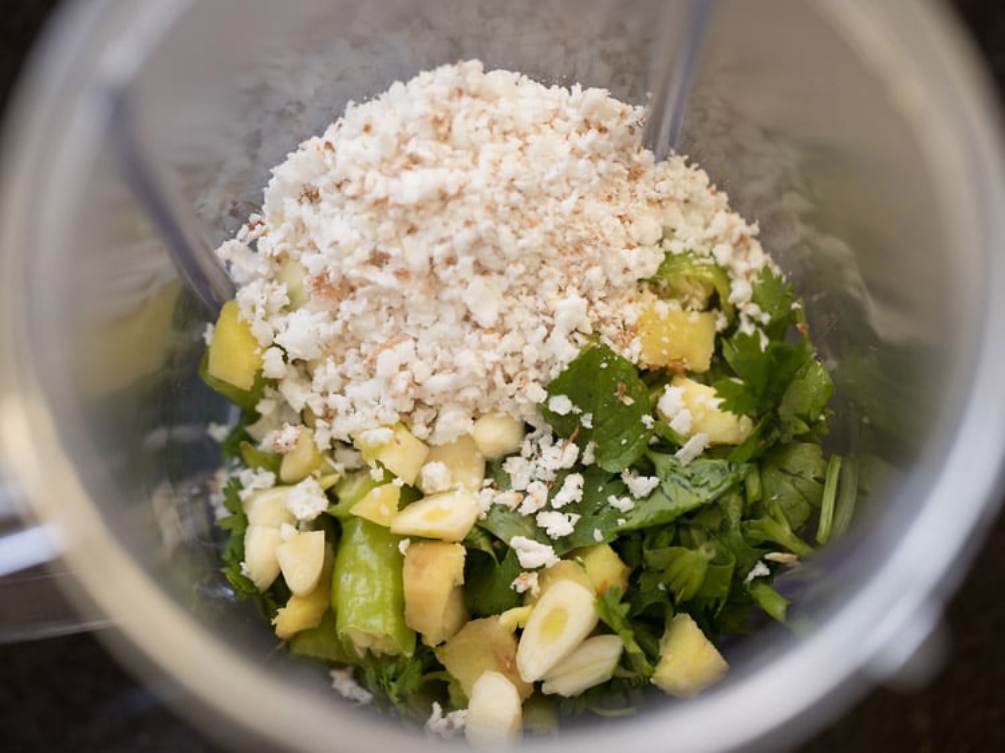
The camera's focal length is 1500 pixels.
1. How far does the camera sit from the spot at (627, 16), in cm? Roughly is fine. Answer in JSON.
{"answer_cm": 23}
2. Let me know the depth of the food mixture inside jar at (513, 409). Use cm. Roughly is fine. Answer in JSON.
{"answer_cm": 22}
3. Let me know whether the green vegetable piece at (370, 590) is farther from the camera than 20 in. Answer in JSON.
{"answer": false}
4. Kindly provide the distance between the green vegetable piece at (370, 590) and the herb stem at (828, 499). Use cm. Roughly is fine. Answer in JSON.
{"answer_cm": 7}
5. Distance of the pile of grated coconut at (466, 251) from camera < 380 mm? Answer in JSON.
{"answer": true}
